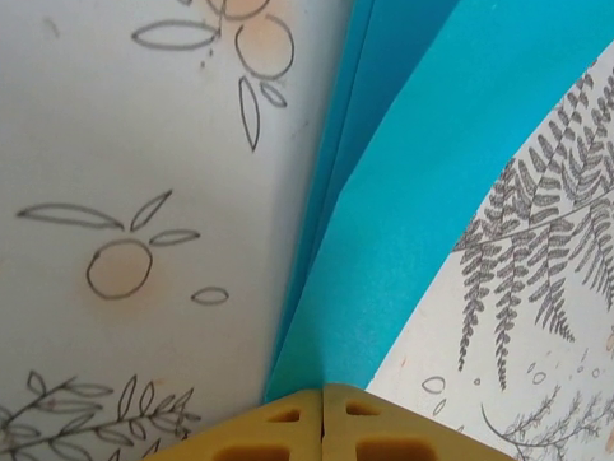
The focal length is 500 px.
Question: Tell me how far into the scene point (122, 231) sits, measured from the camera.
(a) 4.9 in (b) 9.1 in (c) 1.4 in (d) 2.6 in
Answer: d

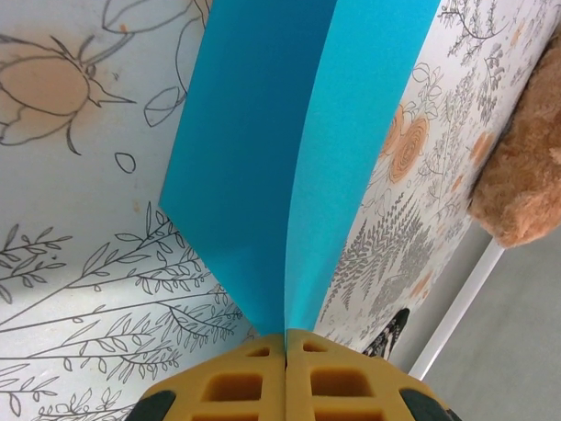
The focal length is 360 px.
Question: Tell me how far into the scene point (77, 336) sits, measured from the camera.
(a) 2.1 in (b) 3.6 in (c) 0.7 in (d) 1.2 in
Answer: b

